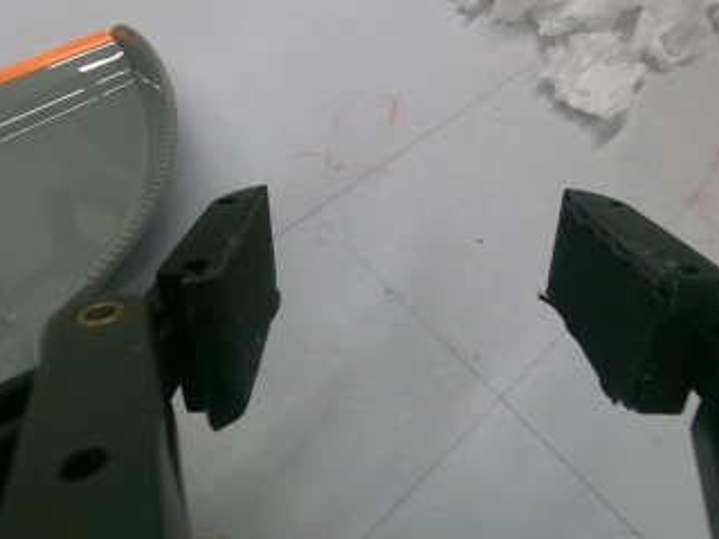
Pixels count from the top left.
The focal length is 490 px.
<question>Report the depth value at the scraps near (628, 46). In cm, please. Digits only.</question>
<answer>23.0</answer>
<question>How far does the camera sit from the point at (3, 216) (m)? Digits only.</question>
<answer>0.182</answer>
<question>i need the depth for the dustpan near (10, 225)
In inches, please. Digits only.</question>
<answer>7.1</answer>
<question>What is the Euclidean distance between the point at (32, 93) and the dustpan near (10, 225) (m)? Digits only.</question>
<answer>0.066</answer>
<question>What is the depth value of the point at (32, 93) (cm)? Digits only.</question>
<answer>20.9</answer>
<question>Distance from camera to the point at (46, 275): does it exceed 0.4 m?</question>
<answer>No</answer>
